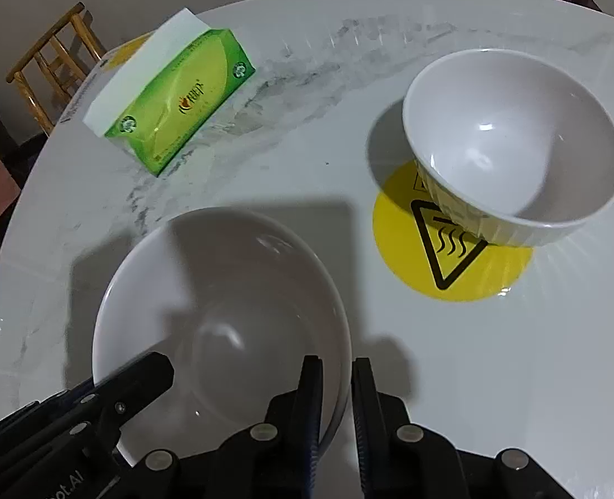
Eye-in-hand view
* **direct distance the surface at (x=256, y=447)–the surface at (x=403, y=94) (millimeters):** 244
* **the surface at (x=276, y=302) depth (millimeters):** 167
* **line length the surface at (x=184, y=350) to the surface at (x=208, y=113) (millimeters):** 206
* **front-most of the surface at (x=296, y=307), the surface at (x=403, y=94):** surface at (x=296, y=307)
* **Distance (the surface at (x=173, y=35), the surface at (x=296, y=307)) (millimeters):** 248
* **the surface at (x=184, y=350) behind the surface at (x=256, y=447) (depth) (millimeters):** 100
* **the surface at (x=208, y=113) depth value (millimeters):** 278
